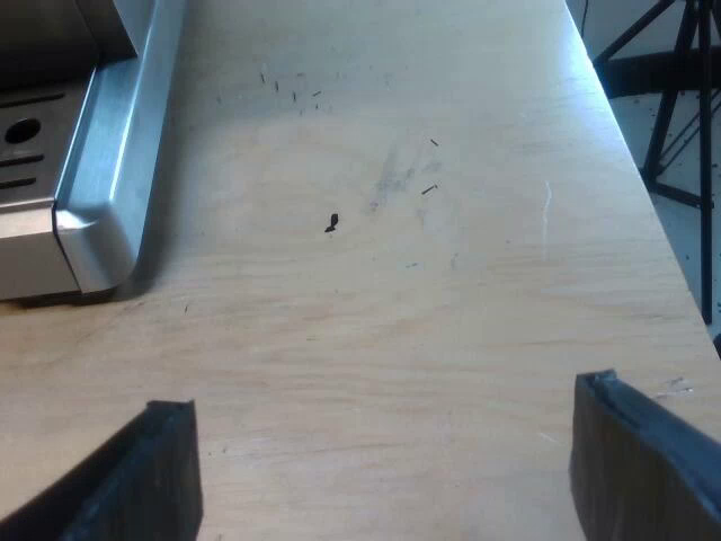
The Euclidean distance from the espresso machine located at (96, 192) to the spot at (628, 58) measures 138 cm.
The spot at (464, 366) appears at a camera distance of 31 cm.
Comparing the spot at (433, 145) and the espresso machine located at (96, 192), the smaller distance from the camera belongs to the espresso machine located at (96, 192).
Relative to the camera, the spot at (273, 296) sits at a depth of 34 cm.
